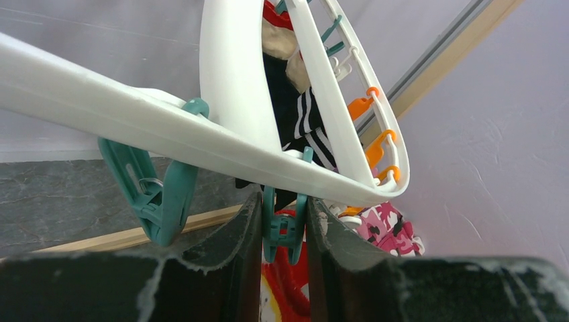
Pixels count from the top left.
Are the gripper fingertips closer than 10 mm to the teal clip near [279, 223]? no
